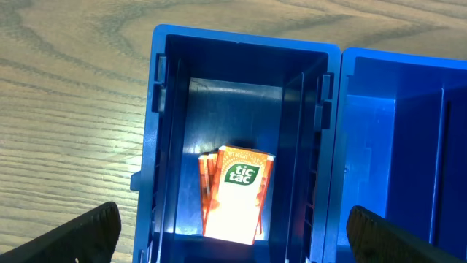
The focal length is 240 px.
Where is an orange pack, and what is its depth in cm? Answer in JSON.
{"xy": [244, 165], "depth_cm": 15.1}
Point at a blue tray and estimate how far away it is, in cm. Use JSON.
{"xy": [363, 137], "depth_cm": 20.1}
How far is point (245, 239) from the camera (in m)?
0.16
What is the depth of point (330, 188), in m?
0.12
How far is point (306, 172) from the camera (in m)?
0.14
